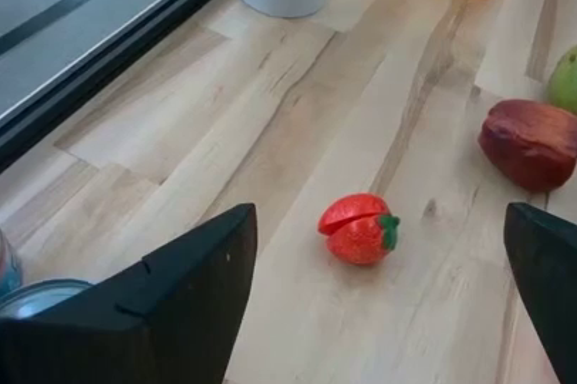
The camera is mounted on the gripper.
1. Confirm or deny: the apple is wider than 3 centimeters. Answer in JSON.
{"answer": true}
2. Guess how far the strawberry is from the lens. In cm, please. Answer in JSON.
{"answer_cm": 28.4}
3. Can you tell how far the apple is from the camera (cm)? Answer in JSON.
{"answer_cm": 33.4}
